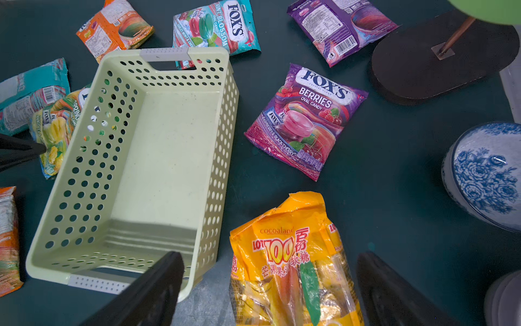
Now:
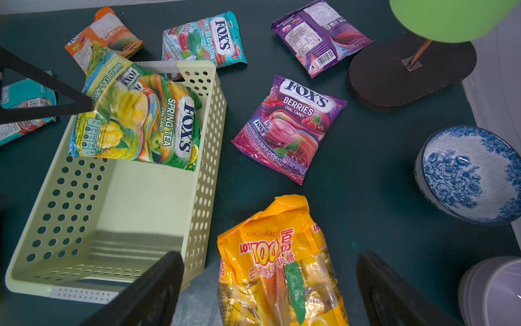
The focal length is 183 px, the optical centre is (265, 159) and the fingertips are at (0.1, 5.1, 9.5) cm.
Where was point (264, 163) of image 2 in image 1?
[278, 157]
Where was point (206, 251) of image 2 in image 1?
[217, 244]
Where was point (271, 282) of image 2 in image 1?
[284, 281]
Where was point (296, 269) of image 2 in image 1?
[312, 269]
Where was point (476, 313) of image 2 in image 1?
out of view
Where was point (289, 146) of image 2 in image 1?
[305, 140]
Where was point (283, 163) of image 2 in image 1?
[298, 158]
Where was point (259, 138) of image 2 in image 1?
[273, 130]
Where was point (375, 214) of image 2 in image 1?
[394, 215]
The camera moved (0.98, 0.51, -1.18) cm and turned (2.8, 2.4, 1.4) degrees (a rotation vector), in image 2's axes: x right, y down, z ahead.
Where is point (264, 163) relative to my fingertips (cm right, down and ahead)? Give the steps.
In image 1: (278, 157)
Lens distortion: small
Corrected for the turn = (278, 157) rotated by (-2.8, -2.4, -1.4) degrees = (270, 166)
Disparity in x = 270 − 264 = 6 px, too small to triangulate
Depth ≈ 30.0 cm
Right of the camera = (x − centre x) × depth ÷ focal length = (264 − 265) × 30.0 ÷ 183 = -0.2 cm
Down from the camera = (y − centre y) × depth ÷ focal length = (163 − 159) × 30.0 ÷ 183 = 0.7 cm
Offset = (right, down, depth) − fingertips = (-0.2, 0.7, 30.0) − (0.1, 5.1, 9.5) = (-0.3, -4.4, 20.5) cm
Between the fingers? no
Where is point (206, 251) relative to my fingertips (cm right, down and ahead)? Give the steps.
In image 1: (217, 244)
Lens distortion: small
Corrected for the turn = (217, 244) rotated by (-2.8, -2.4, -1.4) degrees = (210, 258)
Disparity in y = 258 − 251 = 7 px, too small to triangulate
Depth ≈ 27.1 cm
Right of the camera ≈ -8.9 cm
Down from the camera ≈ 12.7 cm
Offset = (right, down, depth) − fingertips = (-8.9, 12.7, 27.1) − (0.1, 5.1, 9.5) = (-9.0, 7.6, 17.6) cm
Between the fingers? no
